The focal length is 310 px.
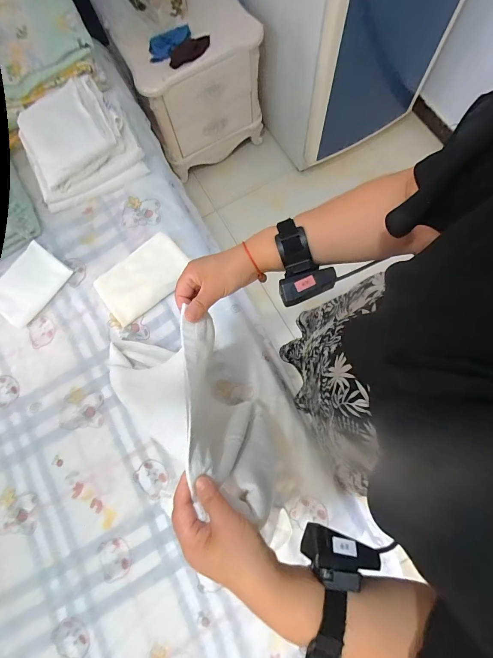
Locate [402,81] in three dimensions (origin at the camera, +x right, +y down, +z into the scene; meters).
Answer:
(0.614, -0.973, 1.240)

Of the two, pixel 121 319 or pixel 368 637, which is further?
pixel 121 319

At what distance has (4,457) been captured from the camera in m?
0.79

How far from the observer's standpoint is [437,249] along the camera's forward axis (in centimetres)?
32.6

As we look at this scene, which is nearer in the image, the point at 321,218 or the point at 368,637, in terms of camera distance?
the point at 368,637

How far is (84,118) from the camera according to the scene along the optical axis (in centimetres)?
82.9

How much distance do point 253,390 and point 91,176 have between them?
30.65 inches

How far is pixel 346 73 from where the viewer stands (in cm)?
116.3

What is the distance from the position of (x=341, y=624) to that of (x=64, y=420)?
2.476 ft

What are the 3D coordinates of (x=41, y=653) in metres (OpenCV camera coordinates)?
(-0.452, 0.713, 0.694)

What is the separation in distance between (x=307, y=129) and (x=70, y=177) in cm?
113.4

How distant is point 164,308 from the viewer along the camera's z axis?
84.0 centimetres

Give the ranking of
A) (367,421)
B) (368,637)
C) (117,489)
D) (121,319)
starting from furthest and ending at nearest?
(121,319) → (117,489) → (367,421) → (368,637)

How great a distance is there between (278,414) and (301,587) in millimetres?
483

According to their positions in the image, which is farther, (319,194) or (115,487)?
(319,194)

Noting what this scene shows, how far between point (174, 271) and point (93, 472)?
54.4cm

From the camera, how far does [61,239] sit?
91.4cm

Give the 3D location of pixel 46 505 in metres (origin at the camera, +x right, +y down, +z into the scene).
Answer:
(-0.477, 0.423, 0.753)

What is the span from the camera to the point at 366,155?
1.36 m

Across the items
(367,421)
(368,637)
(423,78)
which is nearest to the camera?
(368,637)

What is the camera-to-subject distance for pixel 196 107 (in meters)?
1.19

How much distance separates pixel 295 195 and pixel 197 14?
732mm

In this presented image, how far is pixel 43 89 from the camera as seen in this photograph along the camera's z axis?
90.1cm
